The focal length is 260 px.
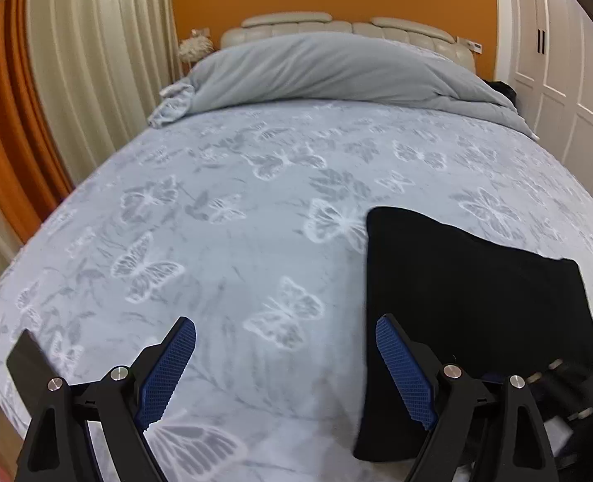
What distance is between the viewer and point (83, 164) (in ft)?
3.18

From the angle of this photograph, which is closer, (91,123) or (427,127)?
(427,127)

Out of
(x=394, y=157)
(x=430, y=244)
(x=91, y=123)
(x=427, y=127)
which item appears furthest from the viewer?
(x=91, y=123)

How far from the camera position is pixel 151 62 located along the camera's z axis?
1281 millimetres

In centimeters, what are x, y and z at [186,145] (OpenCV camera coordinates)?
(-26.2, -23.3, 54.7)

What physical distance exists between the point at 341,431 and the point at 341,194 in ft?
0.98

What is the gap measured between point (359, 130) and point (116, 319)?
0.59 metres

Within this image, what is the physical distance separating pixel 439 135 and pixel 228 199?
56.3cm

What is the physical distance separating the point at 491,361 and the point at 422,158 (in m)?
0.41

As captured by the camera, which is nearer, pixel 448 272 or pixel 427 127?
pixel 448 272

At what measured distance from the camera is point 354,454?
131mm

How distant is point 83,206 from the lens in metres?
0.39

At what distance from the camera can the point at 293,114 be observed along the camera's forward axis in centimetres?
67.7

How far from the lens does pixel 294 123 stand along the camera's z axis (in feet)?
2.00

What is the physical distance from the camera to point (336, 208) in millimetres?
335

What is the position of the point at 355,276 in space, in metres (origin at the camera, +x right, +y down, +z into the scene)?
(0.060, 0.035, 0.252)

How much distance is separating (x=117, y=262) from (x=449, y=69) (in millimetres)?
1234

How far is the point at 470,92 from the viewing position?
29.84 inches

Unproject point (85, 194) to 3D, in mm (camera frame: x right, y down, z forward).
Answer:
(-478, -112, 430)

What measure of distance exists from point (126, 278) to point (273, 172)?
0.910 feet

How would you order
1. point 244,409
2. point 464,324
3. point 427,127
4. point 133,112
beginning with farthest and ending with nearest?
point 133,112 → point 427,127 → point 464,324 → point 244,409

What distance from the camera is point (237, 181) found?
39.6 cm

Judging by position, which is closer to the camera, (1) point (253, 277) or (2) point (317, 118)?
(1) point (253, 277)
